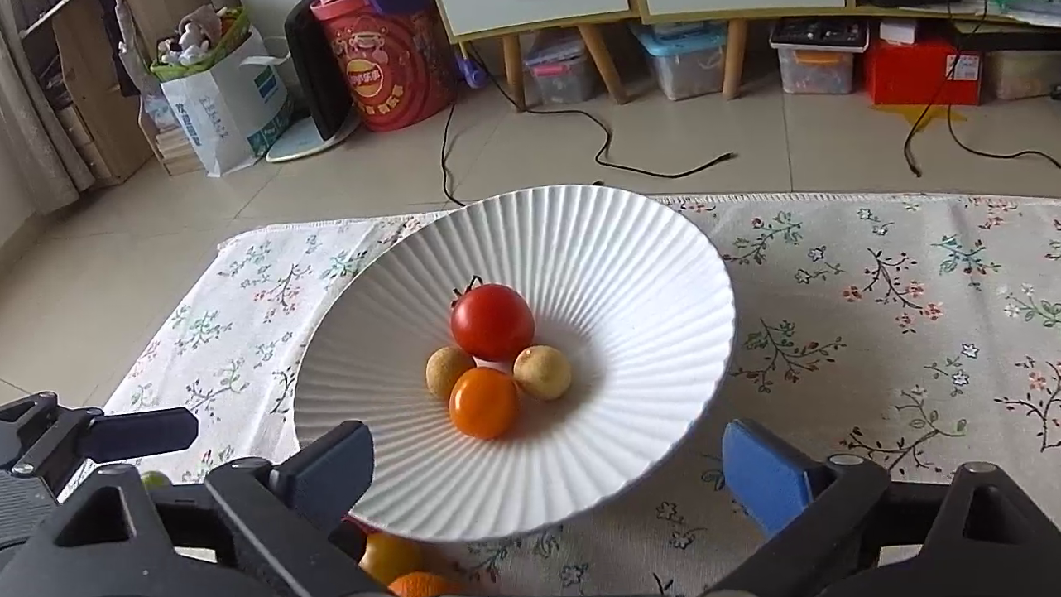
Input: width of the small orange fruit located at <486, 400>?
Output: Just about 3.1 centimetres.
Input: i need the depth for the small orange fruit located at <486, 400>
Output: The small orange fruit located at <486, 400> sits about 26.6 centimetres away.
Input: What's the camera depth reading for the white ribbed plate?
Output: Roughly 30.6 centimetres.
